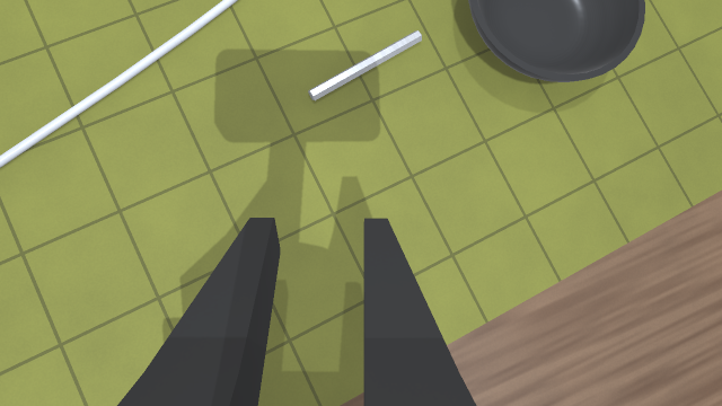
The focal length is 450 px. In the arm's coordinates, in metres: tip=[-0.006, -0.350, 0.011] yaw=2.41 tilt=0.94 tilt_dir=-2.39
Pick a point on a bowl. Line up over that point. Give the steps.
Bowl: pixel (560, 35)
Spot straight below the gripper: (315, 247)
Error right in the picture ~ 0.115 m
Error up in the picture ~ 0.104 m
Picture right, in the arm's axes = (cos(yaw), sin(yaw)) = (cos(2.41), sin(2.41)) = (-0.744, 0.668)
Picture up, in the arm's axes = (-sin(yaw), cos(yaw)) = (-0.668, -0.744)
Move = error right * picture right + error up * picture up = 0.115 * (-0.744, 0.668) + 0.104 * (-0.668, -0.744) = (-0.155, -0.001) m
Target = tip + move = (-0.006, -0.350) + (-0.155, -0.001) = (-0.161, -0.351) m
Distance to move = sqrt((-0.155)**2 + (-0.001)**2) = 0.155 m
Lined up already (within 0.02 m)? 0.155 >= 0.02, so no
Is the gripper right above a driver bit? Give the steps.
Driver bit: pixel (364, 65)
Spot straight below the gripper: (315, 247)
Error right in the picture ~ 0.019 m
Error up in the picture ~ 0.082 m
Picture right, in the arm's axes = (cos(yaw), sin(yaw)) = (cos(2.41), sin(2.41)) = (-0.744, 0.668)
Picture up, in the arm's axes = (-sin(yaw), cos(yaw)) = (-0.668, -0.744)
Move = error right * picture right + error up * picture up = 0.019 * (-0.744, 0.668) + 0.082 * (-0.668, -0.744) = (-0.069, -0.048) m
Target = tip + move = (-0.006, -0.350) + (-0.069, -0.048) = (-0.075, -0.398) m
Distance to move = sqrt((-0.069)**2 + (-0.048)**2) = 0.084 m
Lined up (within 0.02 m)? 0.084 >= 0.02, so no
